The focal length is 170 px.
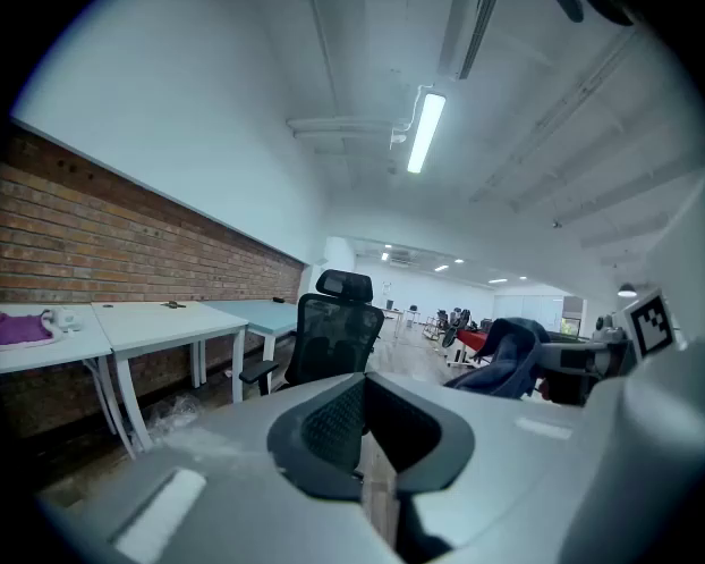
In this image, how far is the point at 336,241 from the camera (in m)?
3.796

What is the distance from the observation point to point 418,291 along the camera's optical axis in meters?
5.054

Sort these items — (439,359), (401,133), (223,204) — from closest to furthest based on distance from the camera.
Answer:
(223,204), (401,133), (439,359)

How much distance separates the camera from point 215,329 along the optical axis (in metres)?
0.766

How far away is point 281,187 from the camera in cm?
181.4

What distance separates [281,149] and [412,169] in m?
1.676

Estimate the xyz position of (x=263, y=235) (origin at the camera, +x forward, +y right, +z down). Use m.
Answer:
(1.714, -0.964, -0.507)

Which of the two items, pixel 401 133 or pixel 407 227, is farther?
pixel 407 227

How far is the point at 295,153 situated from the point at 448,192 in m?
2.828

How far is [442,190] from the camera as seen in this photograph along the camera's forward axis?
288.0 centimetres

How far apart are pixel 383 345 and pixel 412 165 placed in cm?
330.1

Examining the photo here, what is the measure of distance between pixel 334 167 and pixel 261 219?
1795 mm

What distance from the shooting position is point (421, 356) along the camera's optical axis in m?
3.041

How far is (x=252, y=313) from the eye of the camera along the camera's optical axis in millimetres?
1253

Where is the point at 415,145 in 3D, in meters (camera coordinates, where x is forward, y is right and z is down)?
(1.633, 0.716, -1.611)

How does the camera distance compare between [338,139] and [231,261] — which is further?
[338,139]

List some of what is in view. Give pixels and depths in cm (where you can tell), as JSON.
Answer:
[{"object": "cloth", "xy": [507, 352]}, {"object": "chair", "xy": [331, 331], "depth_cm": 92.0}]

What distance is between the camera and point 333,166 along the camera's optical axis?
2.628 meters
